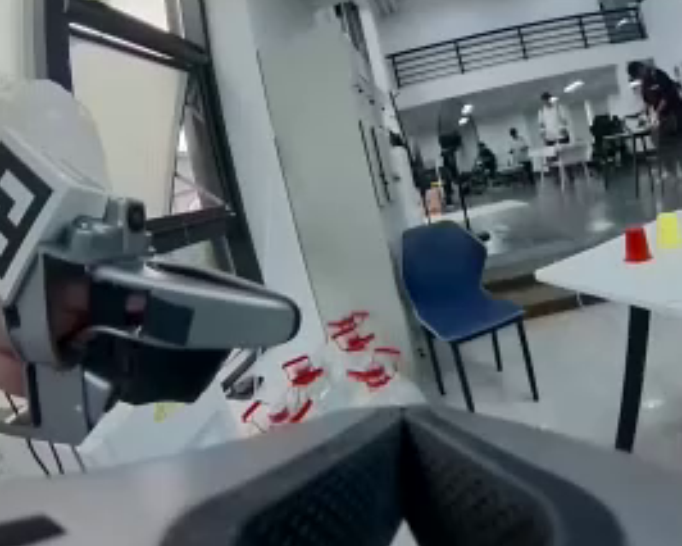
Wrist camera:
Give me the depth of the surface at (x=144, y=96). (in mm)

1585 mm

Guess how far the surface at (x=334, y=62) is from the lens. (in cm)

163.7 cm

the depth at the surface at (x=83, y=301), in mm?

195 mm

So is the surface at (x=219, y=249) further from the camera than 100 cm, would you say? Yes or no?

yes

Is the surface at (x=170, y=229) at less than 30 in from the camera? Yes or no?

no

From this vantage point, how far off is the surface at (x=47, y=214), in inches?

7.2 in

